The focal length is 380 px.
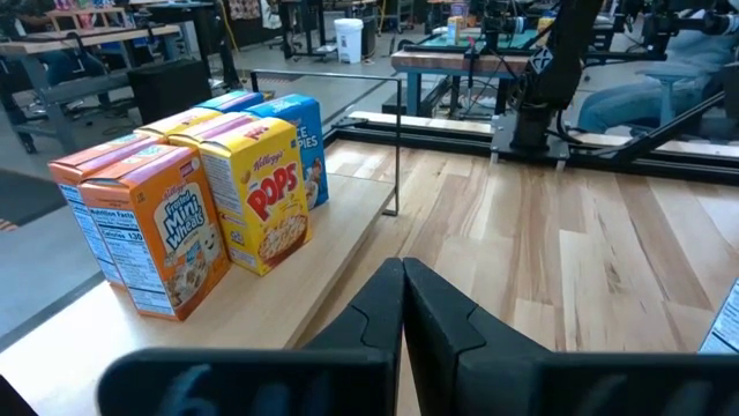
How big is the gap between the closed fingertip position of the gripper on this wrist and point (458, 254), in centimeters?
34.2

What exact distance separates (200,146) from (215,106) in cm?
11.2

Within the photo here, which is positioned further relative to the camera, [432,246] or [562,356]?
[432,246]

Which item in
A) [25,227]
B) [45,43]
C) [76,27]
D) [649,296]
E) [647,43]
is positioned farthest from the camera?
[76,27]

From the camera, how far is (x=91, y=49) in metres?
3.336

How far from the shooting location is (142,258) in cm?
27.0

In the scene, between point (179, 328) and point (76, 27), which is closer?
point (179, 328)

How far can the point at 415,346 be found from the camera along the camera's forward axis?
86 mm

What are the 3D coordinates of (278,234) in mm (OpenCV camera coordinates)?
(-86, 21, 347)

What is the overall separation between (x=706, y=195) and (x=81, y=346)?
0.769 metres

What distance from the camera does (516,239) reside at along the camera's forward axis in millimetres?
463

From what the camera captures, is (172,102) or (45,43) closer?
(45,43)

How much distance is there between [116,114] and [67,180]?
4.094 metres

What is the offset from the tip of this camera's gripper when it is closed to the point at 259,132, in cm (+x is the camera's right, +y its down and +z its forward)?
(-10.2, -8.4, 19.6)

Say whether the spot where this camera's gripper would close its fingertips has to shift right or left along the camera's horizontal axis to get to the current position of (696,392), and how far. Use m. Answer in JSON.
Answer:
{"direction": "right", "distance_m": 0.022}

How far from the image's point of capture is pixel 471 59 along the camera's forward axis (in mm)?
1651

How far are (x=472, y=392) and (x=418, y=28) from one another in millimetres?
5372

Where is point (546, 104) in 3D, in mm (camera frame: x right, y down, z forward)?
(287, -176, 610)

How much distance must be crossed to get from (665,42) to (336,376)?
2.149 metres

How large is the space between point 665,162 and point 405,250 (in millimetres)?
492

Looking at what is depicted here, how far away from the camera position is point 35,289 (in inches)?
62.78

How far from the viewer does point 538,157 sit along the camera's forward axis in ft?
2.078

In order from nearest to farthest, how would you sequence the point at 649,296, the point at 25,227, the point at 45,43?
1. the point at 649,296
2. the point at 25,227
3. the point at 45,43

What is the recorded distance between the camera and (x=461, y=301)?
7.7 centimetres

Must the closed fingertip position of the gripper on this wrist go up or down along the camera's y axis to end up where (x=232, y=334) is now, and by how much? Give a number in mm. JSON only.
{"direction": "down", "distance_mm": 76}

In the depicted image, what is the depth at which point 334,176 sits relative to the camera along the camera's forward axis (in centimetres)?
52.1

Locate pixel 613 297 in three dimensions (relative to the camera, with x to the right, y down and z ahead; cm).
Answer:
(24.4, 8.6, 37.3)
